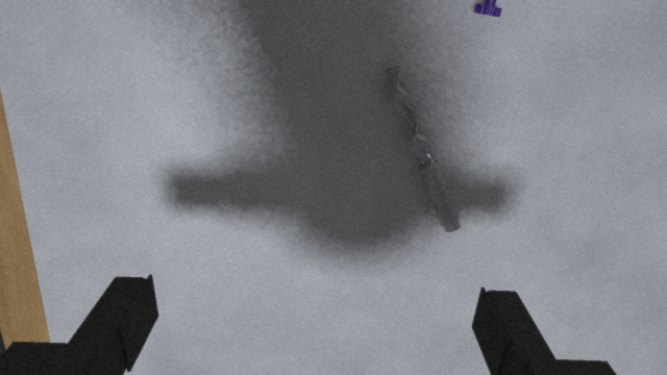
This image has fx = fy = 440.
Distance of point column 50, row 277 from the lens?
21.4 cm

Would point column 148, row 79 be more than 30 cm from the camera in this shot? Reply YES or NO.
NO

Which one is closer to the lens, point column 219, row 239 or point column 279, row 49, in this image?
point column 279, row 49

What depth would a depth sensor at the camera report for point column 129, row 247?
20.9 cm

Need depth of point column 405, row 258 from the camera.
22.0 cm

Estimate how far from the lens point column 204, row 288 is.
22.1 cm

